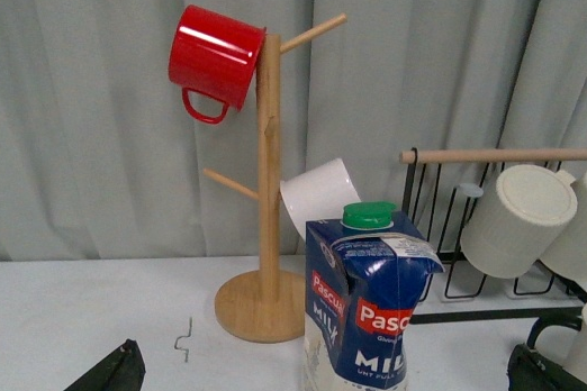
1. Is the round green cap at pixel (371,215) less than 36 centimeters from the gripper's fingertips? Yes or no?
yes
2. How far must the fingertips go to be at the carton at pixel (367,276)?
14 centimeters
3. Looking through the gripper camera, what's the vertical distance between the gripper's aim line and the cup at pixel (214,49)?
3 centimeters up
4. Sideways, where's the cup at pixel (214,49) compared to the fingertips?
6 centimeters to the left
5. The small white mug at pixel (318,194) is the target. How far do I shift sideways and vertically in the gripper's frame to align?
3 centimeters to the right and 9 centimeters down
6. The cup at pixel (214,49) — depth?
36 centimeters
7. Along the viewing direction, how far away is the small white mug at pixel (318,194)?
42 centimeters
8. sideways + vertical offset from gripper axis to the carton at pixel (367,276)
4 centimeters to the right and 6 centimeters down
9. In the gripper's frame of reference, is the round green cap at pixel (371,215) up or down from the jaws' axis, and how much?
5 centimeters down
